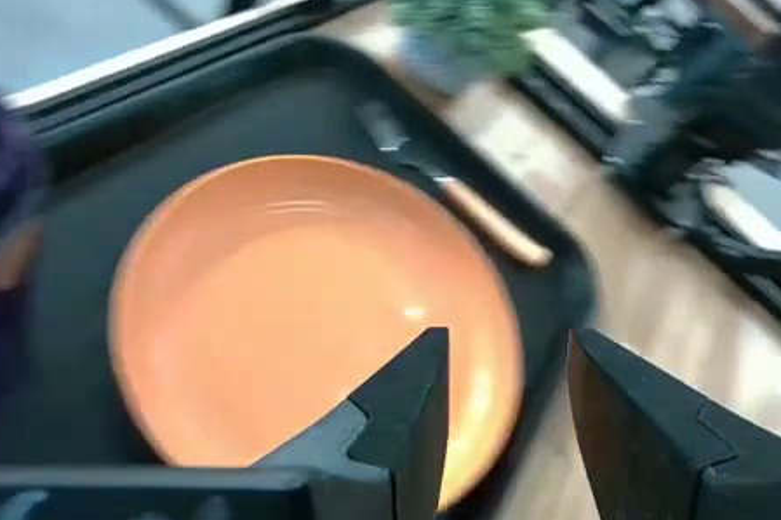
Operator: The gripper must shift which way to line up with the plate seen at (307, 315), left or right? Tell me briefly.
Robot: Hmm, left.
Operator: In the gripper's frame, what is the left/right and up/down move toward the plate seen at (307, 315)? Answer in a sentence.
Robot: Move 114 millimeters left and 106 millimeters down.
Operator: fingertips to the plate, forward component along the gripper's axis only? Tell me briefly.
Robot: 236 millimeters in the pointing direction.
